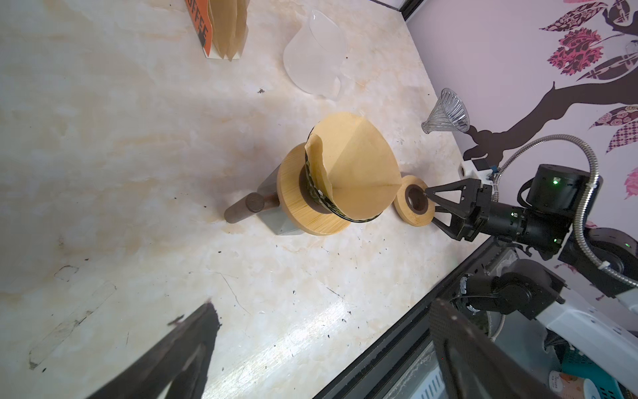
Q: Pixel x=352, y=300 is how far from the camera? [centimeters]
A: about 34.6 cm
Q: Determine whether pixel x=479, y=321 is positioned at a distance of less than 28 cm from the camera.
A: no
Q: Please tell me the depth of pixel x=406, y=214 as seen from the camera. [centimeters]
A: about 42.8 cm
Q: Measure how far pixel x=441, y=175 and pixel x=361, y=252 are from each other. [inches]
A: about 13.4 in
